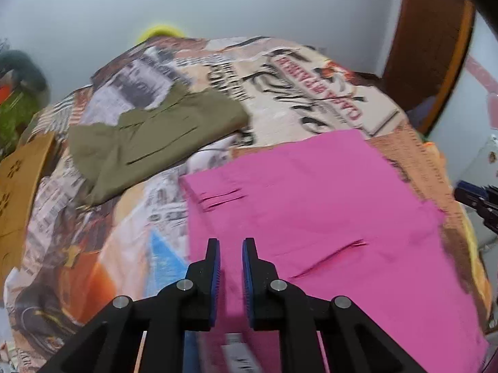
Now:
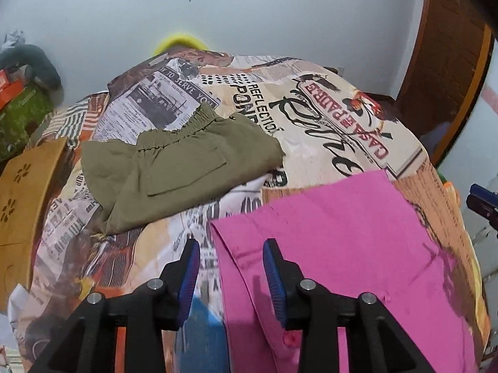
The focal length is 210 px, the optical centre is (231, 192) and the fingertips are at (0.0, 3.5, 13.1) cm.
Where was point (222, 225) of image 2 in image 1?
[191, 181]
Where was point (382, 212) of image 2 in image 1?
[354, 165]
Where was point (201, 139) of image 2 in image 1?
[175, 112]
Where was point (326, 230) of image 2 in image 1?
[293, 179]
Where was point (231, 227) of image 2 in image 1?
[200, 182]
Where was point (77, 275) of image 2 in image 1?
[64, 245]
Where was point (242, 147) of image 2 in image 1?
[211, 113]
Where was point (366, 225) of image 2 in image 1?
[337, 175]
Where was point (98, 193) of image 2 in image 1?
[84, 169]
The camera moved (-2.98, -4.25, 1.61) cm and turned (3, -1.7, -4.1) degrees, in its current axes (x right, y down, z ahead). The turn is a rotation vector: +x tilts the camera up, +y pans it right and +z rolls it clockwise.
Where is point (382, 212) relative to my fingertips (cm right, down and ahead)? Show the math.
Same point in image 1: (354, 165)
Lens distortion: too large to triangulate
Depth by eye ≈ 24.6 cm
Right of the camera ≈ 22.0 cm
Down from the camera ≈ 2.9 cm
Offset = (right, down, depth) − fingertips = (22.0, 2.9, 24.6) − (0.0, 3.5, 13.1) = (22.0, -0.6, 11.5) cm
If I closed now, would that point be between the fingertips? no
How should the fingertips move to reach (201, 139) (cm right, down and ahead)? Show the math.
Same point in image 1: (175, 112)
Lens distortion: too large to triangulate
Depth by eye ≈ 33.2 cm
Right of the camera ≈ -4.8 cm
Down from the camera ≈ -8.7 cm
Offset = (right, down, depth) − fingertips = (-4.8, -8.7, 33.2) − (0.0, 3.5, 13.1) = (-4.8, -12.2, 20.1) cm
If I closed now, would that point be between the fingertips? no
